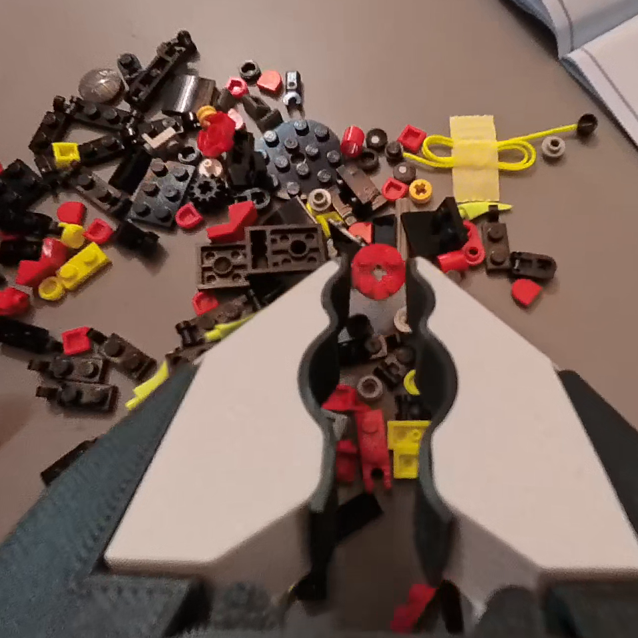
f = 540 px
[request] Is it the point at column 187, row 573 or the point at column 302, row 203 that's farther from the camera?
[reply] point at column 302, row 203
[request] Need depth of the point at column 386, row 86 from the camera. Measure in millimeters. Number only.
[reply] 196
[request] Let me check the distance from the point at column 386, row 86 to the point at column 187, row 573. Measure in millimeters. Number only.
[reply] 179
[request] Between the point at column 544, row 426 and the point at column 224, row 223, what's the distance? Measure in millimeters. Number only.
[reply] 137
